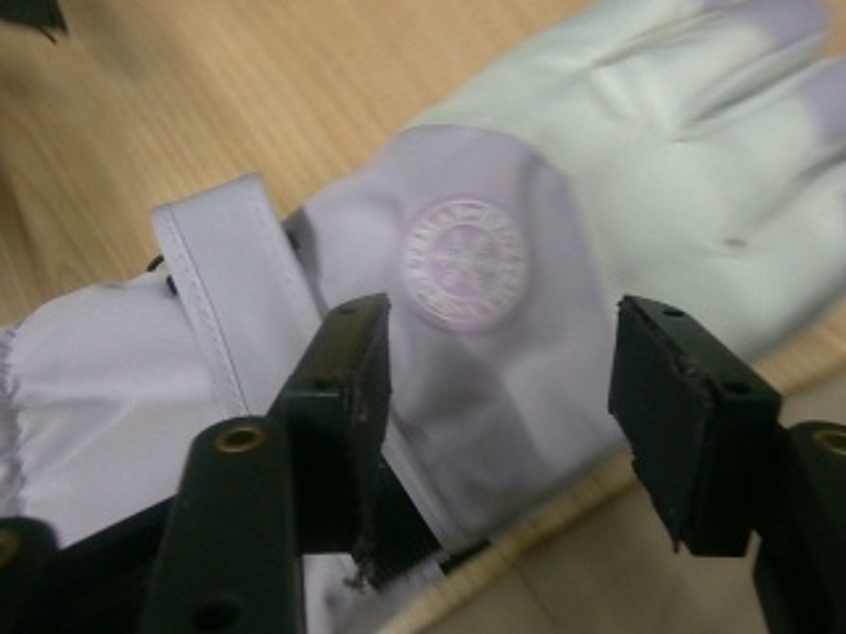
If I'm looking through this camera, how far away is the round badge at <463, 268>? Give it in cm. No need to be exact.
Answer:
That's 11 cm.
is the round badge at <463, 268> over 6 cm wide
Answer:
no
